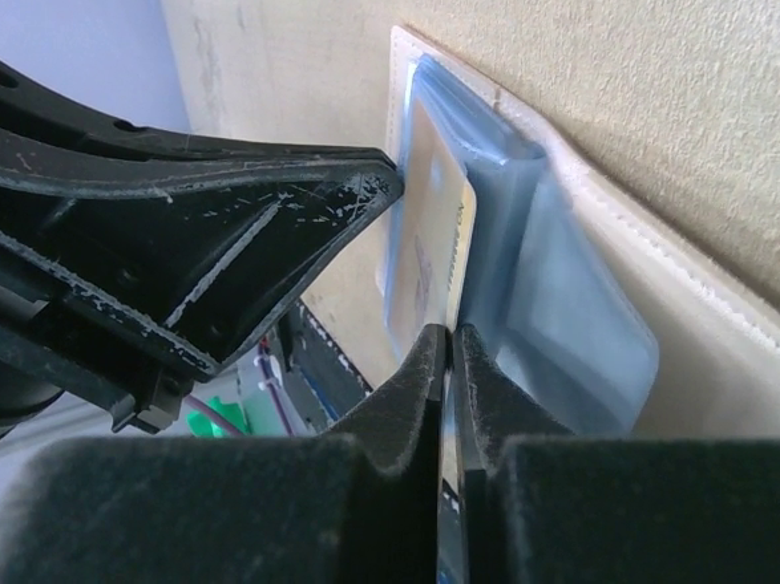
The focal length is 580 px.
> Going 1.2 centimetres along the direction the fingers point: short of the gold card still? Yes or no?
yes
